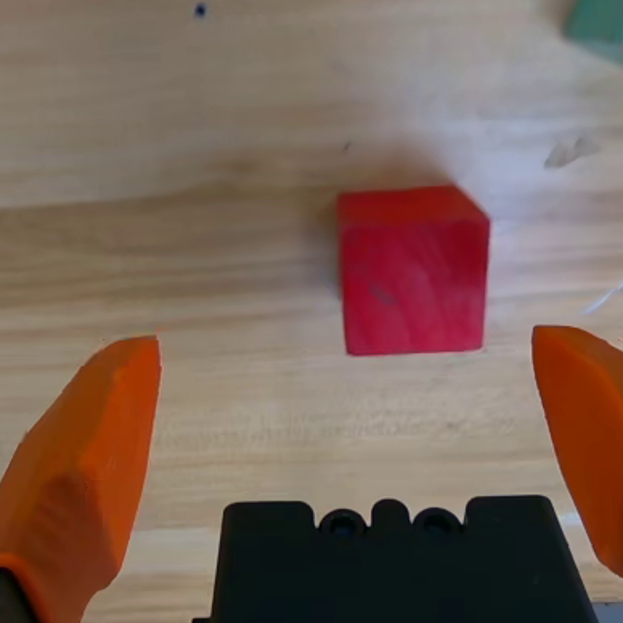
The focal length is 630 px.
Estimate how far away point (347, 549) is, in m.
0.074
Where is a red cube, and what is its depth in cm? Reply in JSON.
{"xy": [415, 243], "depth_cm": 16.9}
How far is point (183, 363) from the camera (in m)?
0.233
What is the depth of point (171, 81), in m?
0.193
